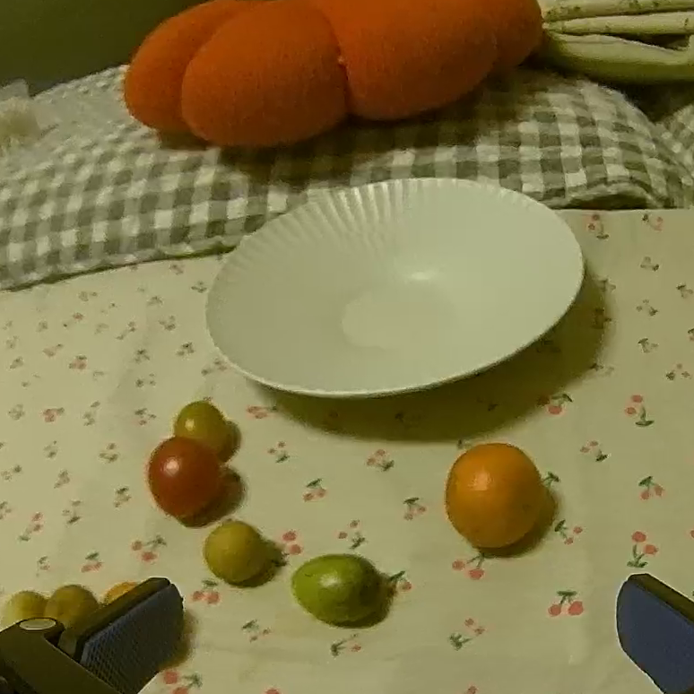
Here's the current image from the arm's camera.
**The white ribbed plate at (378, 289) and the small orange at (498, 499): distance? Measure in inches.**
Roughly 7.8 in.

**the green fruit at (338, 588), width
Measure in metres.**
Roughly 0.036 m.

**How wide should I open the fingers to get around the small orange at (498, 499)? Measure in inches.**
Roughly 1.6 in.

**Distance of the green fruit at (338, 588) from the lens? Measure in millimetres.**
Roughly 249 mm.

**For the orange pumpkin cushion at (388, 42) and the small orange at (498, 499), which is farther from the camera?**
The orange pumpkin cushion.

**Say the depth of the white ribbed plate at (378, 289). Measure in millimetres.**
Roughly 412 mm.

